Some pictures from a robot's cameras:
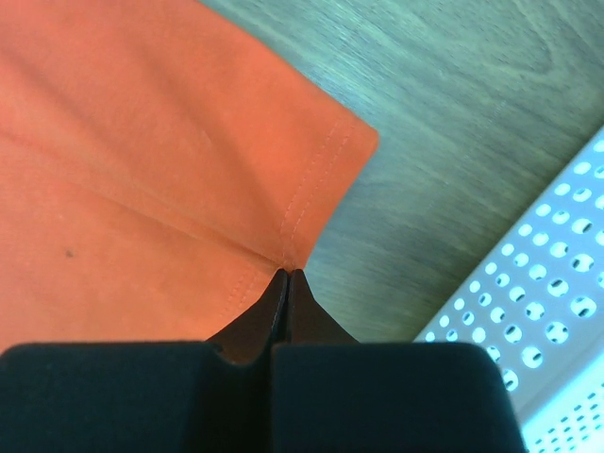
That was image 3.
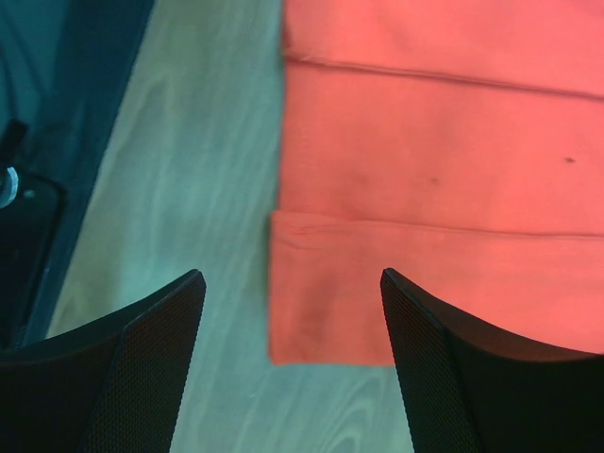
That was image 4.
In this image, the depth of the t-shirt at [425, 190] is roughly 212mm.
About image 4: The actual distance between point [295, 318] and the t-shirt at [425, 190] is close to 105mm.
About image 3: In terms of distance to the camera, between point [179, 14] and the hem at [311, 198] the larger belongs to the hem at [311, 198].
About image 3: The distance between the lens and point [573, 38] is 150mm.
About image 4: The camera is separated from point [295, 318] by 217mm.
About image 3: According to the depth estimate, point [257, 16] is 133mm from the camera.
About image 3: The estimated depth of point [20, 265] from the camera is 155mm.
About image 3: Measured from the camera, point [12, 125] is 132mm away.
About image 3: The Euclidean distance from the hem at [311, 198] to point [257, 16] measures 71mm.
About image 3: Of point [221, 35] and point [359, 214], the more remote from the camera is point [359, 214].
